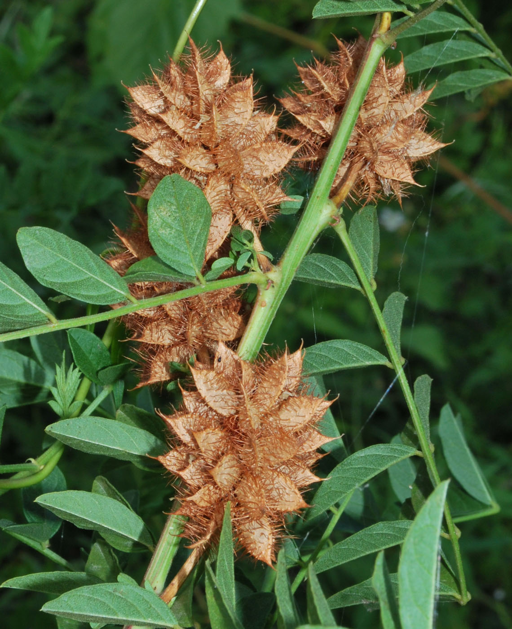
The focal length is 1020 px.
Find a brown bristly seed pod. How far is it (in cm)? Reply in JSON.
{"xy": [244, 448], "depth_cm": 23.7}
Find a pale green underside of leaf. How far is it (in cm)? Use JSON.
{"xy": [106, 438], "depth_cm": 25.4}
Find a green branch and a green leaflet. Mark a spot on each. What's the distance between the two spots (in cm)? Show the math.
Green branch: pixel (408, 397), depth ≈ 26.7 cm
Green leaflet: pixel (97, 515), depth ≈ 25.5 cm
Offset across the image ≈ 8.5 cm
Depth offset = 26.7 − 25.5 = 1.2 cm
Straight-line distance = √(offset across the image² + depth offset²) = √(8.5² + 1.2²) = 8.6 cm
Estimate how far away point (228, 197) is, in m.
0.254
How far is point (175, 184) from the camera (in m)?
0.237
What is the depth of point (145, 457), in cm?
26.3
